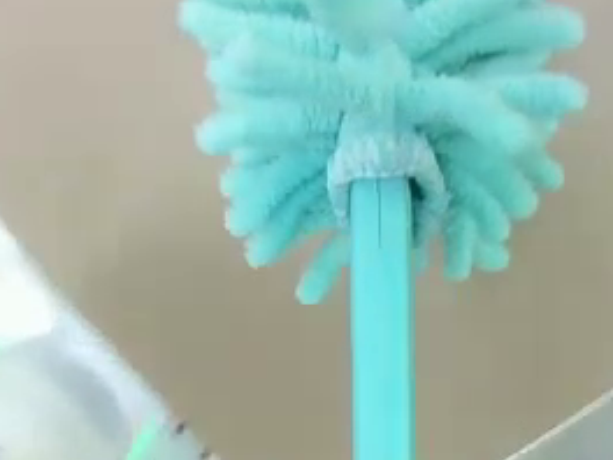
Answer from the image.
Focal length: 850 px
Operator: Point (551, 252) is how far from point (347, 177)? I need it in inches. No need to be exact.
Robot: Roughly 13 in.
Operator: Tell me which of point (347, 177) and point (182, 152) is more distant from the lens.
Robot: Point (182, 152).
Operator: how far away is point (87, 321) from the camera in this shot
I need it in inches. No need to be exact.
Robot: Roughly 20 in.
